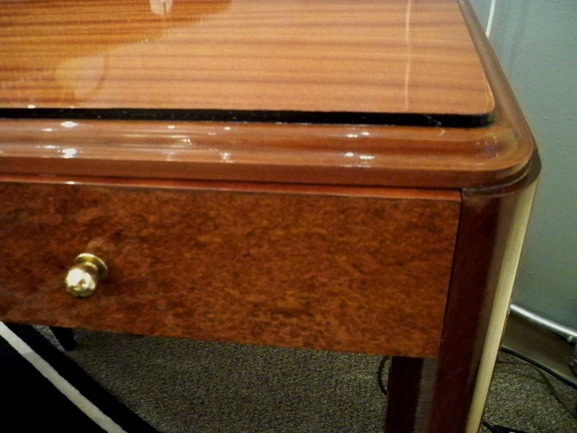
camera to the brass drawer knob at [85, 275] distance pls
(Unit: cm) 48.6cm
Along its longest axis, how long is the brass drawer knob at [85, 275]? (Unit: cm) 2.9cm
The brass drawer knob at [85, 275] — how wide is it in reality? (Unit: cm) 1.9cm
